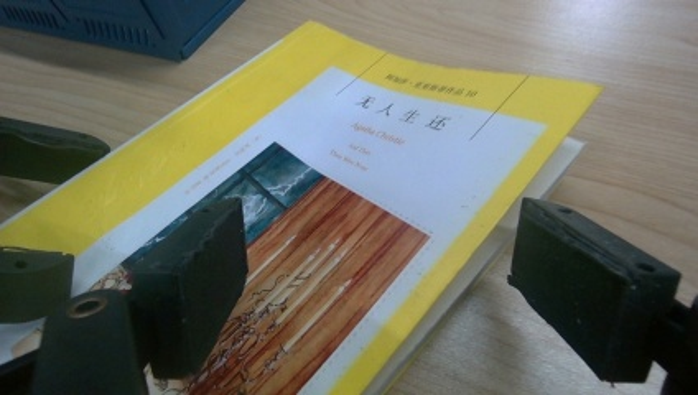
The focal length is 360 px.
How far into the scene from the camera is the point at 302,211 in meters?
0.12

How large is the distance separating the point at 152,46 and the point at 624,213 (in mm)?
251

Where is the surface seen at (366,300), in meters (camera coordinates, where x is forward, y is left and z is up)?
(0.100, -0.005, -0.029)

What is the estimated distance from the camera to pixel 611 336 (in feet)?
0.20

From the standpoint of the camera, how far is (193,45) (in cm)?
21.4

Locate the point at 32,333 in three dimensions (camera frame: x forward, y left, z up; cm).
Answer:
(9.8, 8.7, -3.8)

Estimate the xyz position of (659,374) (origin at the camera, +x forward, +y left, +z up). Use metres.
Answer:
(0.086, -0.075, -0.043)

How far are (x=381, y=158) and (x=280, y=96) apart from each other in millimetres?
61

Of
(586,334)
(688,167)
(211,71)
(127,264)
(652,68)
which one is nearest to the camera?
(586,334)

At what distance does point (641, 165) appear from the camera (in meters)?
0.14

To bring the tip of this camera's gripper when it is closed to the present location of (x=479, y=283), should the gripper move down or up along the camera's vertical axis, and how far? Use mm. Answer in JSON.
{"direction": "down", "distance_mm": 23}

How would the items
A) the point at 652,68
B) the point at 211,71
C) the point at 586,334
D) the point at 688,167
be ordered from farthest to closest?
the point at 211,71, the point at 652,68, the point at 688,167, the point at 586,334

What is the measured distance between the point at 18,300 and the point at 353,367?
0.316ft

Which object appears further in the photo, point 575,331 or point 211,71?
point 211,71

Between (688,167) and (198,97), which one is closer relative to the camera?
(688,167)

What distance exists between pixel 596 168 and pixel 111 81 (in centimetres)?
25.5

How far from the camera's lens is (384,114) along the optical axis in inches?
5.56

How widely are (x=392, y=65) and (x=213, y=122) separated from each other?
0.08 meters

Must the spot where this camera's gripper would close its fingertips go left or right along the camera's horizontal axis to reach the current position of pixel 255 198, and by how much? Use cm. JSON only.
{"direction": "left", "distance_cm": 4.2}

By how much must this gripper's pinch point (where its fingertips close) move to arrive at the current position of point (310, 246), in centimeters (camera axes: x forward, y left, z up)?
(0.1, 2.1, -0.9)

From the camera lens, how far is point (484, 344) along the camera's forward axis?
4.31 inches

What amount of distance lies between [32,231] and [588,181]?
21.5cm

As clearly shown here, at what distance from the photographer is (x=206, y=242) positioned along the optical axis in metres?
0.07

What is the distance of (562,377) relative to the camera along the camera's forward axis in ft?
0.34

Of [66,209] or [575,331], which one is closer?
[575,331]

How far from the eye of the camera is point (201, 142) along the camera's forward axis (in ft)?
0.49

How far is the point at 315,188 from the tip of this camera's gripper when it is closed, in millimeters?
26
